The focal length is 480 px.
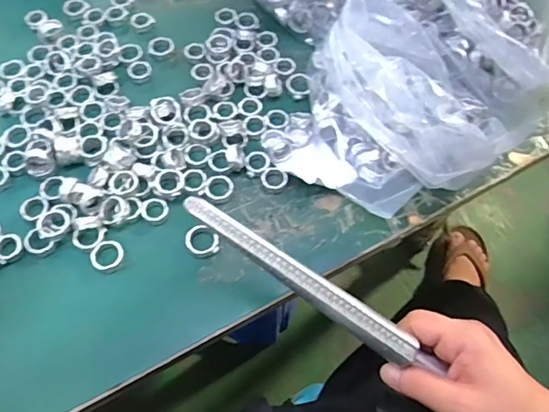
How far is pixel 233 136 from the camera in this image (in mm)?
409

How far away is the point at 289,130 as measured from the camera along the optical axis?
409 millimetres

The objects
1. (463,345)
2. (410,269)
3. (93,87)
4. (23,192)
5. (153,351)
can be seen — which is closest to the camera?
(463,345)

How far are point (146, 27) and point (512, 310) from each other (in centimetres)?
105.5

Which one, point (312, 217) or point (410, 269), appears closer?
point (312, 217)

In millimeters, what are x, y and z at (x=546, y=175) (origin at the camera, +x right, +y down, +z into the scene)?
(687, -77, 1256)

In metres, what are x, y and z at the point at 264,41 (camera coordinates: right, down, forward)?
(-0.010, -0.156, 0.456)

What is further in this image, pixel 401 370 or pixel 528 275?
pixel 528 275

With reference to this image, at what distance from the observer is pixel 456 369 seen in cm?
32.3

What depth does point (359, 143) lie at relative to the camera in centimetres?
39.1

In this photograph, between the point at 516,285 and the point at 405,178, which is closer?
the point at 405,178

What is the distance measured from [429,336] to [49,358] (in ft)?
0.89

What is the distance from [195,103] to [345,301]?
0.22 metres

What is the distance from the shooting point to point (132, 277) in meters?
0.36

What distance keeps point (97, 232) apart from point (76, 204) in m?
0.03

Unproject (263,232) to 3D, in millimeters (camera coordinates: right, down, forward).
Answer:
(-8, 21, 372)

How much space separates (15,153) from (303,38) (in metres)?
0.28

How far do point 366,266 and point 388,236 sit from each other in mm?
770

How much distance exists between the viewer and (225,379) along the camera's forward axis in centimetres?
99.8

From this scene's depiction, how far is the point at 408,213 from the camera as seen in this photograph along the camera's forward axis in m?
0.39

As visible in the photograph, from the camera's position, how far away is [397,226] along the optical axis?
380mm

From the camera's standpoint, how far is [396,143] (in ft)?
1.13

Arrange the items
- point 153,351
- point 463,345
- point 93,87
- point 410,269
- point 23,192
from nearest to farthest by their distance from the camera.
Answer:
point 463,345
point 153,351
point 23,192
point 93,87
point 410,269
